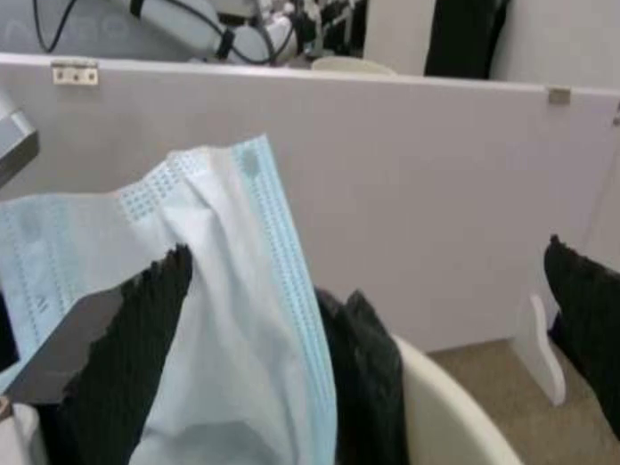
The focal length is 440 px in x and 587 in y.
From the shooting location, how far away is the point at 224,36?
811mm

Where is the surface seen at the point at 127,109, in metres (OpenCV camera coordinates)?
(-0.210, -0.107, 0.522)

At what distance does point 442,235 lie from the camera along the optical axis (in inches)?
29.07

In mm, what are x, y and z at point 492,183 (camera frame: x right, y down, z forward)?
(310, -62, 726)

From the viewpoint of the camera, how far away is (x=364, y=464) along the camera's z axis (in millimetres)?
200

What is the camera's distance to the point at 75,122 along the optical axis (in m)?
0.513

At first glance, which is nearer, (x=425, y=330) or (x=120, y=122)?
(x=120, y=122)

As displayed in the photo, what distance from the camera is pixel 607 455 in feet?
2.396

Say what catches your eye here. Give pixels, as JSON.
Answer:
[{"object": "blue face mask", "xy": [245, 370]}]

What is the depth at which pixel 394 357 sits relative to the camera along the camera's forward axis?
19.6 centimetres

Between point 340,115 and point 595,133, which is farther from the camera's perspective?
point 595,133

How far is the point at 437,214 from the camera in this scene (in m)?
0.718

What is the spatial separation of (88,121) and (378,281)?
1.499ft

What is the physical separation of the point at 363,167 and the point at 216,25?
355 mm

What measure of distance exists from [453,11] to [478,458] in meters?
1.225

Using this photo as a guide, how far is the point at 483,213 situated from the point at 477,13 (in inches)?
22.03

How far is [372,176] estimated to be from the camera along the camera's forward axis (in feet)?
2.145

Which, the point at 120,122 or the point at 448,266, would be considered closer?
the point at 120,122
